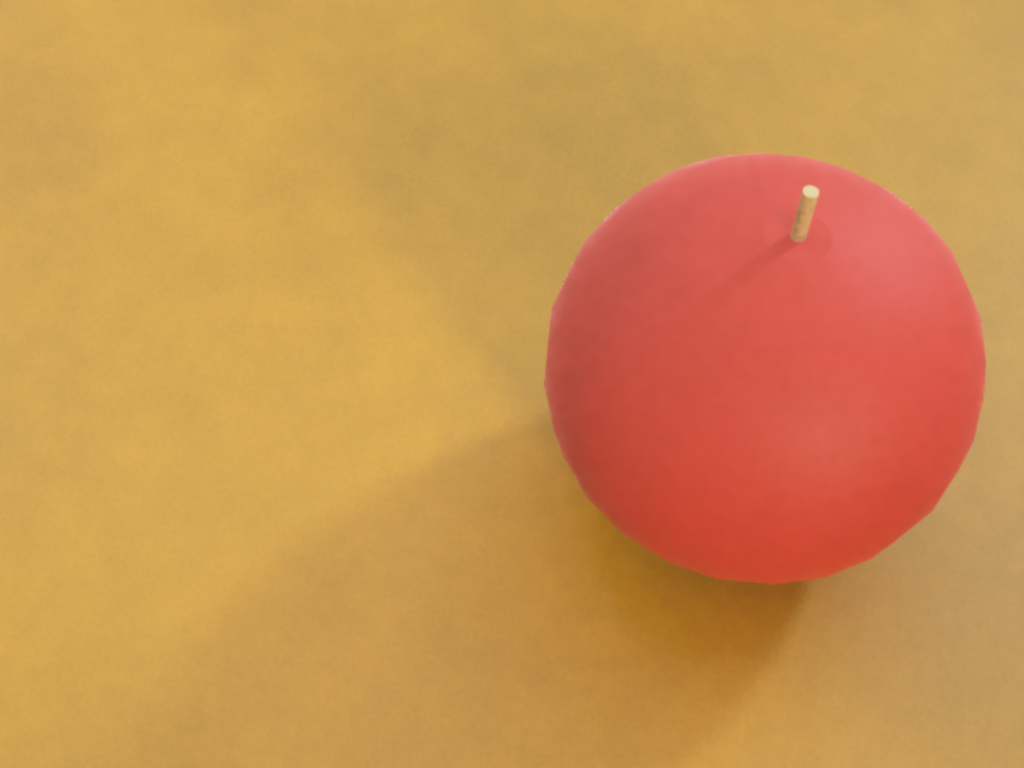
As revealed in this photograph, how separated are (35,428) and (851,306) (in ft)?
0.524

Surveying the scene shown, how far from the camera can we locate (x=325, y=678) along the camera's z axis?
0.865 ft

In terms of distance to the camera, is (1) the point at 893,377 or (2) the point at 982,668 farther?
(2) the point at 982,668

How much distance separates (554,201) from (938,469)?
122mm

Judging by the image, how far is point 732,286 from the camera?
23.1 cm

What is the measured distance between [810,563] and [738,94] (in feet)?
0.484

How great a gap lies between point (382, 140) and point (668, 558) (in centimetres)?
13.4

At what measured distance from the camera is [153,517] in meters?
0.281

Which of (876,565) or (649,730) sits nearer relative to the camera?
(649,730)

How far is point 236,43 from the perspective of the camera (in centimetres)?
35.8

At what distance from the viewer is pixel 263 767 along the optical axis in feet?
0.833

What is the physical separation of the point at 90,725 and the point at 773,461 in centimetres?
12.5

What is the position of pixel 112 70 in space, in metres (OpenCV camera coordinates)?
(-0.094, -0.074, 0.351)

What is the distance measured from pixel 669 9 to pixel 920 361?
0.168 meters

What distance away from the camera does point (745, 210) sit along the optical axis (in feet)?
0.784

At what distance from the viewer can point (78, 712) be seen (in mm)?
258

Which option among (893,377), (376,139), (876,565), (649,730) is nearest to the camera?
(893,377)

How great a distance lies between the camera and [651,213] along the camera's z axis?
245mm

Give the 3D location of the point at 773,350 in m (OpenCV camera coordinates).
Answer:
(0.040, -0.005, 0.227)

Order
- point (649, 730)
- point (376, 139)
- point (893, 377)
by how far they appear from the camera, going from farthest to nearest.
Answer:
point (376, 139) → point (649, 730) → point (893, 377)

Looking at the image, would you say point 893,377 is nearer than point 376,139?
Yes

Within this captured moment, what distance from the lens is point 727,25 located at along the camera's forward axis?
369mm

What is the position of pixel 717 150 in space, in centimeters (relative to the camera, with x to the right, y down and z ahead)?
(4.7, -5.4, 34.3)
